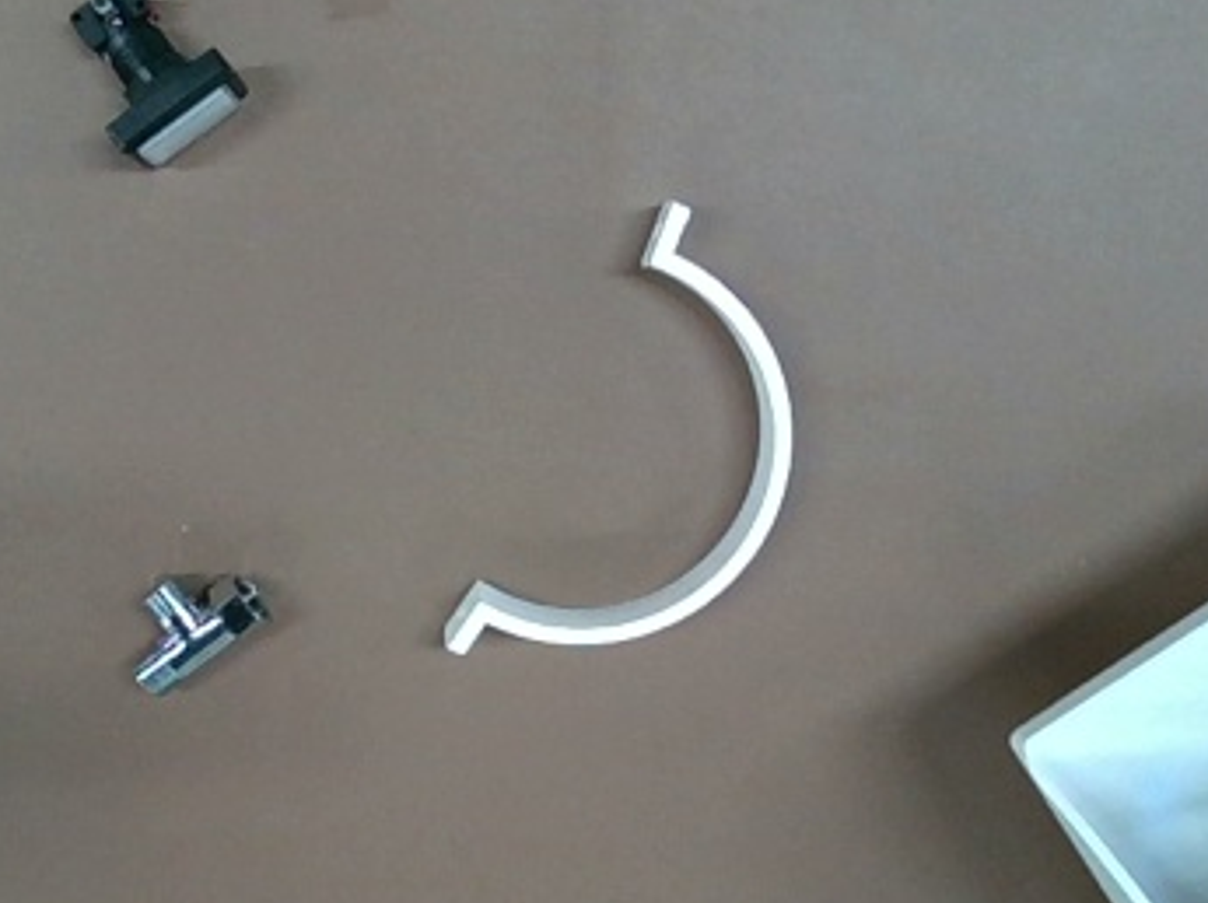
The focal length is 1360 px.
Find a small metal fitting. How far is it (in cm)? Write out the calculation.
Pixel: (197, 631)
Opposite edges: (160, 578), (214, 660)
Span in the image = √((214 - 160)² + (660 - 578)²) = 98 px
Physical span ≈ 3.9 cm
Depth = focal length × physical span / span in the image = 1360 × 3.9 / 98 = 54.1 cm
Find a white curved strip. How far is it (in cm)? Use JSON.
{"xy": [772, 463], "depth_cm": 52.8}
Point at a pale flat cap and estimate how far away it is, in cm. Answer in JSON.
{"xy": [190, 127], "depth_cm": 49.8}
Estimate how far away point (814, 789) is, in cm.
56.8
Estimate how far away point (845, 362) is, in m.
0.535
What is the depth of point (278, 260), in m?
0.526
